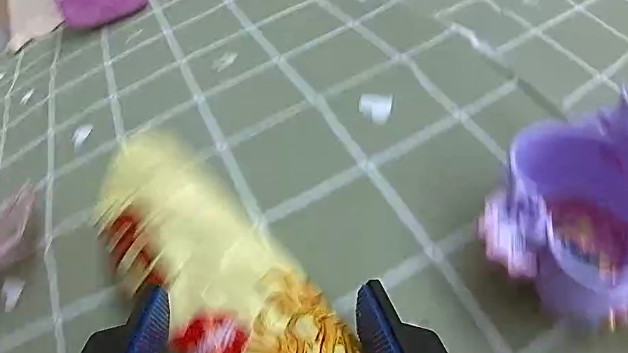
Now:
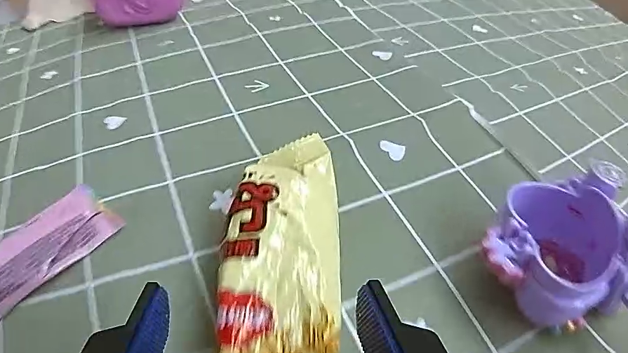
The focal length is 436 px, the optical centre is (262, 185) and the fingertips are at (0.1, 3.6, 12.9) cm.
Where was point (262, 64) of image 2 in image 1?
[231, 35]
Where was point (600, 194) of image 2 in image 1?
out of view
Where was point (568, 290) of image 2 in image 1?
[596, 279]
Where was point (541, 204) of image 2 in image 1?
[559, 158]
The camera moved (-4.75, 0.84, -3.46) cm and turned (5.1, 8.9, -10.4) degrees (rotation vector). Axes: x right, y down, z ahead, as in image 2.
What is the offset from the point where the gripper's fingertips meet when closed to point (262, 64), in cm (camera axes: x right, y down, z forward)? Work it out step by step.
In image 1: (231, 35)
Lens distortion: small
With the camera's turn undone = (231, 35) rotated by (-5.1, -8.9, 10.4) degrees = (188, 66)
Parallax in x = 188 - 262 = -74 px
Pixels from centre = 188 - 262 = -74 px
Depth = (focal length * move right - pixels from centre * move ahead) / parallax = (436 * (-4.75) - (-74) * (-3.46)) / (-74) = (-2071 - 256.04) / (-74) = -2327.04 / (-74) = 31.4 cm
Right of the camera ~ 0.0 cm
Down from the camera ~ -8.9 cm
From the fingertips = (right, down, depth) - fingertips = (0.0, -8.9, 31.4) - (0.1, 3.6, 12.9) = (-0.1, -12.5, 18.5) cm
Between the fingers? no
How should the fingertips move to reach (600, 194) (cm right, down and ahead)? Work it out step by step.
In image 1: out of view, so can't triangulate
Depth by eye ~ 14.5 cm
Right of the camera ~ 14.5 cm
Down from the camera ~ 0.4 cm
From the fingertips = (right, down, depth) - fingertips = (14.5, 0.4, 14.5) - (0.1, 3.6, 12.9) = (14.4, -3.2, 1.6) cm
Between the fingers? no
